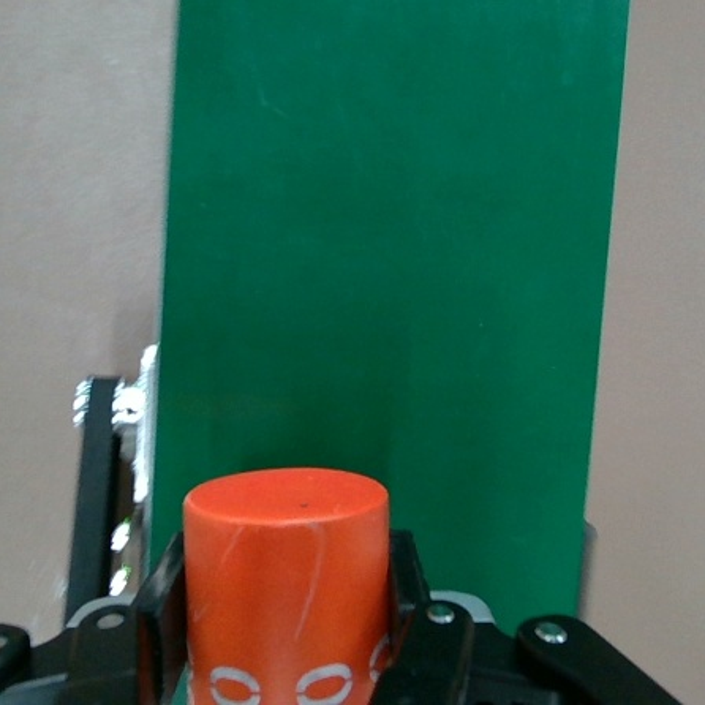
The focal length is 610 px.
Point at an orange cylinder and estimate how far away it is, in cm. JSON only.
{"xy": [285, 579], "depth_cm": 11.2}
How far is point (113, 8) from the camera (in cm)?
24.3
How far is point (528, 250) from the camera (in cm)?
20.6
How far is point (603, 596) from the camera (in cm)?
29.8
